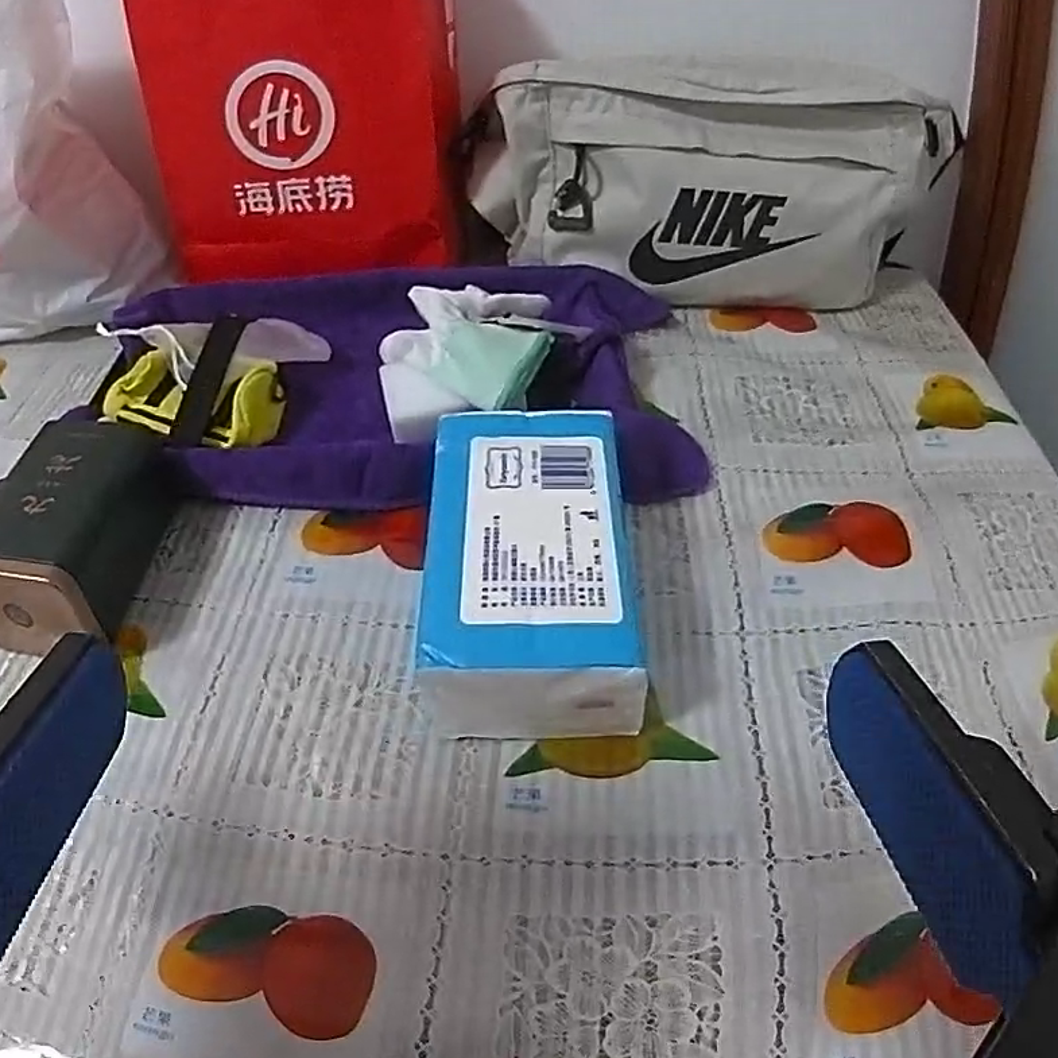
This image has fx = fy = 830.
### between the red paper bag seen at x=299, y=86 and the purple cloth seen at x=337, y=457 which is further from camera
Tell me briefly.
The red paper bag.

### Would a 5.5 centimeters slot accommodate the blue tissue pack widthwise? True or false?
false

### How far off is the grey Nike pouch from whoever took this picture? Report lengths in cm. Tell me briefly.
Close to 56.1 centimeters.

